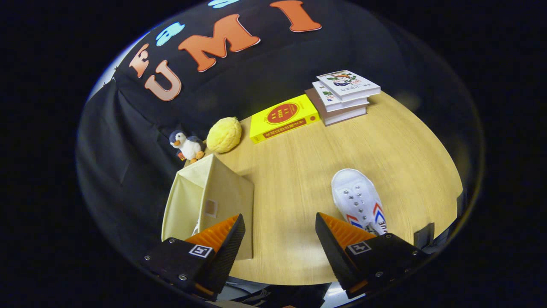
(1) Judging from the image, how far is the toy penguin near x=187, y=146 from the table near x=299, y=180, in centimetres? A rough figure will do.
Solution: 62 centimetres
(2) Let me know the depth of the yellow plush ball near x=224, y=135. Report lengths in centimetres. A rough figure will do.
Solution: 51 centimetres
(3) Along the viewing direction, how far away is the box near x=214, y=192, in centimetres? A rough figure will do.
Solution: 25 centimetres
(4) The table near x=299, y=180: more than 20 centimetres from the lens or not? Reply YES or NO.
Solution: YES
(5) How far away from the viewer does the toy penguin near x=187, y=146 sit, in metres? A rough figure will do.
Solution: 0.63 metres
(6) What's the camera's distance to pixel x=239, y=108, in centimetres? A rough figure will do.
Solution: 76 centimetres
